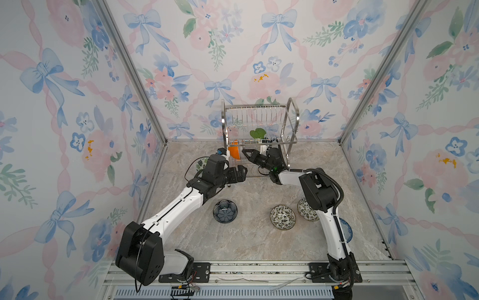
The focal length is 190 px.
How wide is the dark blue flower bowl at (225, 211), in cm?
11.4
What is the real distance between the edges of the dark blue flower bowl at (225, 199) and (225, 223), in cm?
11.1
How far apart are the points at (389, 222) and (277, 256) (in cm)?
55.3
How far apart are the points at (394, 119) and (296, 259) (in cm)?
76.3
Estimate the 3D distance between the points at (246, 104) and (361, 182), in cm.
80.5
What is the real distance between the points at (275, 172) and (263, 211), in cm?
20.9
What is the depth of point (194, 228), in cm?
87.1
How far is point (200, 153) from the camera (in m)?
1.162
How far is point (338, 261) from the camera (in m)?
0.647
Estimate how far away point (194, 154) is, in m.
1.162
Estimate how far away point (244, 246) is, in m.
0.823
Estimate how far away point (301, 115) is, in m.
1.129
